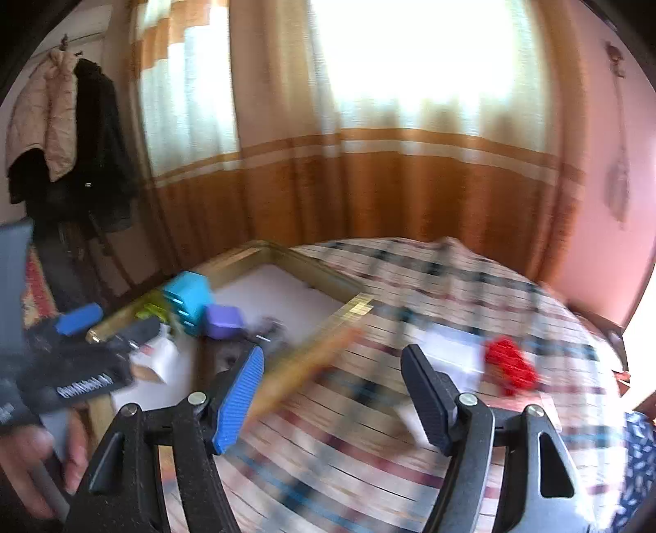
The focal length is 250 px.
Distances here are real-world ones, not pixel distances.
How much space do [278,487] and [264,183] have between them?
2.354ft

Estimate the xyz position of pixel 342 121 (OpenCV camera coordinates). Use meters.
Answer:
(0.030, -0.402, 0.536)

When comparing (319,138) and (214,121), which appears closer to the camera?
(319,138)

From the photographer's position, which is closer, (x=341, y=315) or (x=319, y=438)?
(x=319, y=438)

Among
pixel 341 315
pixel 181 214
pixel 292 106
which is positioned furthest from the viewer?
pixel 181 214

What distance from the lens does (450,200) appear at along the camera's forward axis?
0.534 m

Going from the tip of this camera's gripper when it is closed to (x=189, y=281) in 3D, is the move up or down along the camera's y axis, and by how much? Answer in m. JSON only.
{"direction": "up", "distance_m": 0.038}

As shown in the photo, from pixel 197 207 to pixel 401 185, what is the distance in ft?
2.985

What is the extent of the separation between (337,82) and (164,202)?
1.137 m

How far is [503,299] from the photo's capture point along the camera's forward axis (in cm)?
26.5

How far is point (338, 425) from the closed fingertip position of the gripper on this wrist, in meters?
0.091

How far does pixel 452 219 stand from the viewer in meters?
0.551

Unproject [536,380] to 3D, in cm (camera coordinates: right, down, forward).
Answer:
(18.2, 8.7, 15.5)

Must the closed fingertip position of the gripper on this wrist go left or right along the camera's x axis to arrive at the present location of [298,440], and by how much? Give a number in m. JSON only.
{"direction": "left", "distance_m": 0.026}

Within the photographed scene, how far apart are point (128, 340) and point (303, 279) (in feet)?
0.762

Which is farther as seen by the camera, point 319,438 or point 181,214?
point 181,214

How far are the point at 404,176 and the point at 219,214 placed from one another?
76.1cm

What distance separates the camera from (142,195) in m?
1.188

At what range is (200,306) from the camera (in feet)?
0.798

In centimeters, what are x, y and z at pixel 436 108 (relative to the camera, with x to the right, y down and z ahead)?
(25.2, -41.9, 45.9)

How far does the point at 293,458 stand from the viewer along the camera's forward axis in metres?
0.156

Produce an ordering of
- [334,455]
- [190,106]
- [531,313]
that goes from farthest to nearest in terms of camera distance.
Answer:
1. [190,106]
2. [531,313]
3. [334,455]

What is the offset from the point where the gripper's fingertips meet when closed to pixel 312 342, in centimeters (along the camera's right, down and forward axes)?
(-1.5, 1.0, 6.3)

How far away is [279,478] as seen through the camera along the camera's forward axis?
0.463 ft

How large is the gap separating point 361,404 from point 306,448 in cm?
5.9

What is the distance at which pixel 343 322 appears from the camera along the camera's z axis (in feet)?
0.709

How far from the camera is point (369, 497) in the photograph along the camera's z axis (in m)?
0.125
